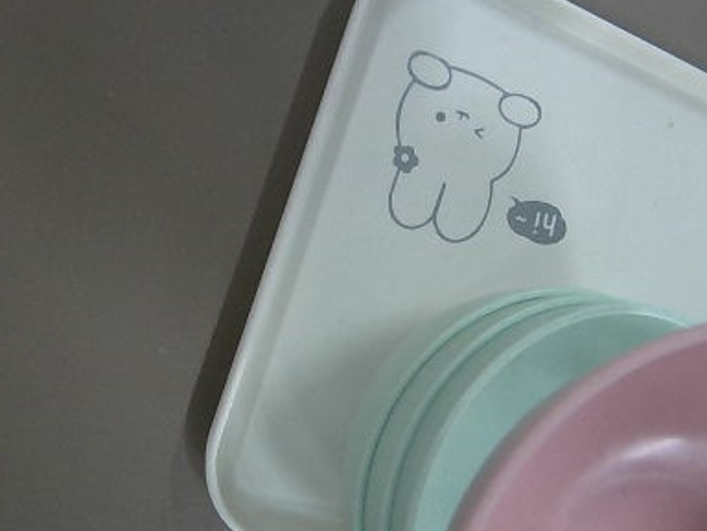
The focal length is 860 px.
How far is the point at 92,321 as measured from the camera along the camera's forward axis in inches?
11.06

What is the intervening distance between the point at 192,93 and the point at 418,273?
106 millimetres

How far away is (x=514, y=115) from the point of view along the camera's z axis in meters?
0.326

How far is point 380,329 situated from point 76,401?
4.27 inches

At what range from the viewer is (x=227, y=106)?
0.286m

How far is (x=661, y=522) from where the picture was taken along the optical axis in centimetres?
21.8

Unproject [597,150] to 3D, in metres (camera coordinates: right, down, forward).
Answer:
(0.098, -0.046, 0.342)

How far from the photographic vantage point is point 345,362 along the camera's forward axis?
31.5 centimetres

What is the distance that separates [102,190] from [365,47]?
4.02 inches

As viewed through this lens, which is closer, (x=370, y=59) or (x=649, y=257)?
(x=370, y=59)

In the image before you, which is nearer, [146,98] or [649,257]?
[146,98]

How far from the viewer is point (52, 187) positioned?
0.270 metres

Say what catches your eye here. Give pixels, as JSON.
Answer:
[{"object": "green bowls", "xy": [475, 401]}]

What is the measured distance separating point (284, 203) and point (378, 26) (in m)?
0.070

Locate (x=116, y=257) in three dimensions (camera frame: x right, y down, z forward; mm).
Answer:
(-77, -3, 281)

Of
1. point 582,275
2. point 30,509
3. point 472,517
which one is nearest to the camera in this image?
point 472,517

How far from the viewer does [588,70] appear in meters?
0.335

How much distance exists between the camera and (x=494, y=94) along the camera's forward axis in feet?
1.052
